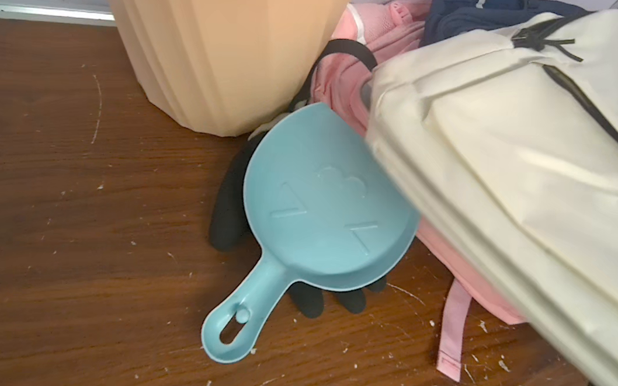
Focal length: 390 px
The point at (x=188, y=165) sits 361 millimeters from the camera.
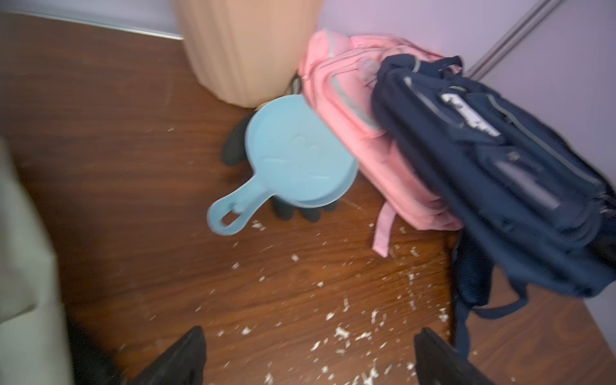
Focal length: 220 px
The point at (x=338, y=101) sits 314 millimeters from the camera.
